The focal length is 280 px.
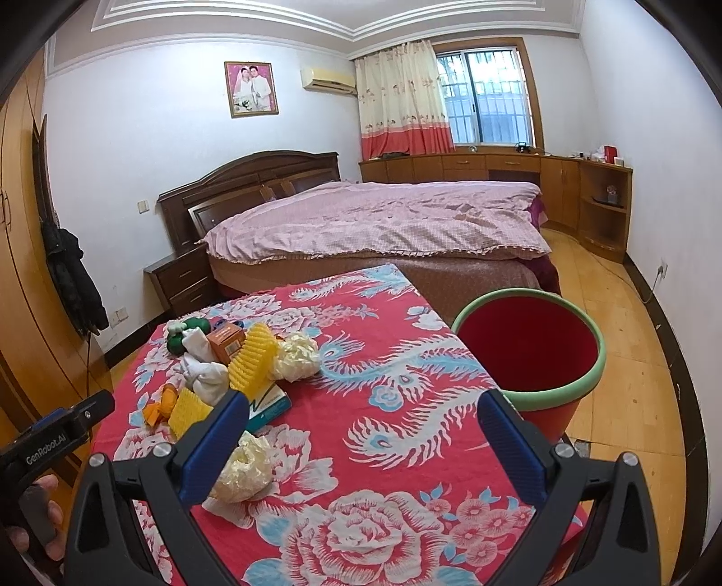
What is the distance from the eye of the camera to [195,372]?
0.29 m

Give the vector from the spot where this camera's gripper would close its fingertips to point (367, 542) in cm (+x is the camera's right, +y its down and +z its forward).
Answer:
(0.2, 12.6, 1.8)

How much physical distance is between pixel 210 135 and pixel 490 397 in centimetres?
261.1

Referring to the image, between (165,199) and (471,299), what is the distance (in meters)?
2.14

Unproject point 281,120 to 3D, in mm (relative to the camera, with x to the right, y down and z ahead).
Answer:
(-823, -1974, 2243)

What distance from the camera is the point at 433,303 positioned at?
0.87 metres

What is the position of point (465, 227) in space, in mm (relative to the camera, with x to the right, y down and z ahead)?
(335, -277, 824)

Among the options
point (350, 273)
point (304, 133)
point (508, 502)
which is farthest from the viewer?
point (304, 133)

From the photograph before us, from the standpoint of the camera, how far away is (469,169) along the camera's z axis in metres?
2.62

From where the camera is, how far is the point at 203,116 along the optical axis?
5.250ft

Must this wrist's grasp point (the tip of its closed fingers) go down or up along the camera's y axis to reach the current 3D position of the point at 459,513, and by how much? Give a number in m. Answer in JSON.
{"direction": "down", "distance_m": 0.108}

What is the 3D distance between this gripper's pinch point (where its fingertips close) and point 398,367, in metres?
0.18

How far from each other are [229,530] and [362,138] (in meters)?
3.99

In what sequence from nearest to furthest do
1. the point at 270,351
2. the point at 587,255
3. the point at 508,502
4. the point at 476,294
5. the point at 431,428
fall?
the point at 508,502, the point at 431,428, the point at 270,351, the point at 476,294, the point at 587,255

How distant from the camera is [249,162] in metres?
2.07

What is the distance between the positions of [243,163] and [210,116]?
0.59 meters

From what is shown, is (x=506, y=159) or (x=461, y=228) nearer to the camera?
(x=461, y=228)

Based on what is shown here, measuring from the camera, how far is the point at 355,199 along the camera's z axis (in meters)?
1.92

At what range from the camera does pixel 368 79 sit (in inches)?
107.95

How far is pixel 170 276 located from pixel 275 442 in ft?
5.76

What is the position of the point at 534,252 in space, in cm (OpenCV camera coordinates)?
(49.4, -17.5, 67.3)

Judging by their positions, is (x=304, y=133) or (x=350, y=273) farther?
(x=304, y=133)

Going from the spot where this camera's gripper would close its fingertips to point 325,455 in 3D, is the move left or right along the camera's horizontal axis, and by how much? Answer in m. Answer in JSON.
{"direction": "left", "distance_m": 0.034}

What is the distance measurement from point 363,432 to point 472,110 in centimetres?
381.0

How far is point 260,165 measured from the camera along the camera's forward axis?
217.5 centimetres

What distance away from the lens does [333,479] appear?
19.8 centimetres
